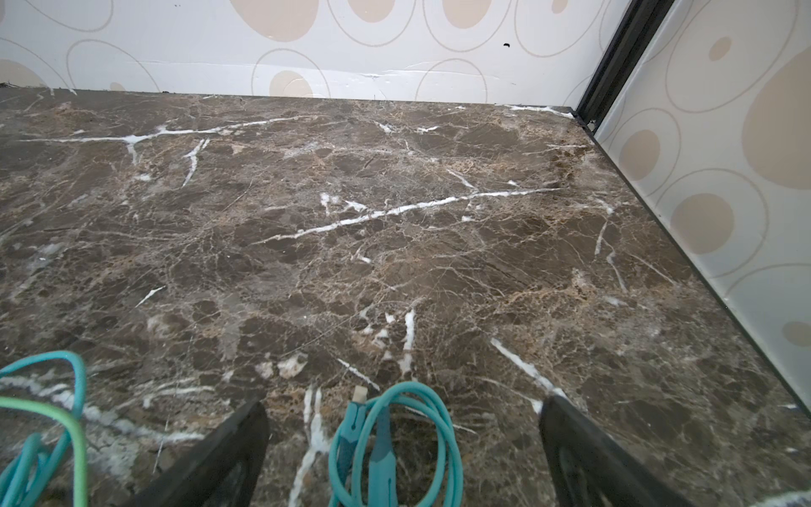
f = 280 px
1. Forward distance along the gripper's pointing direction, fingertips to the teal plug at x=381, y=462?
1.1cm in the pointing direction.
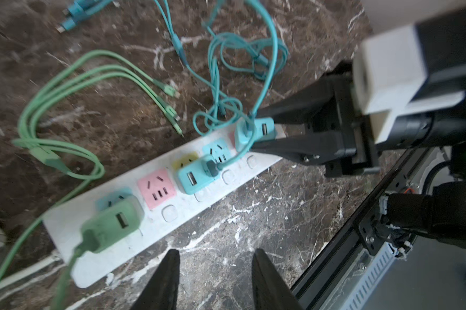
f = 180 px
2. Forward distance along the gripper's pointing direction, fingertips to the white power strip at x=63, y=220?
6.4cm in the pointing direction.
